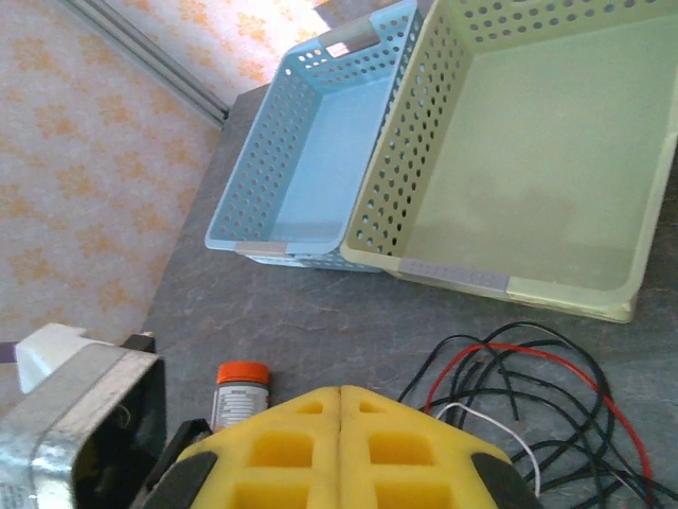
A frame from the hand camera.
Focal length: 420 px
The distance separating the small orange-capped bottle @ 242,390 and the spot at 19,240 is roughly 442 mm.
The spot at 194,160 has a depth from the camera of 808 mm.
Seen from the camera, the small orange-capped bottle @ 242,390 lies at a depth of 399 mm.
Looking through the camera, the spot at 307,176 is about 546 mm away.
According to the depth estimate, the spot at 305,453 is 70 mm from the camera.
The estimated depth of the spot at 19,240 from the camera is 591 mm.
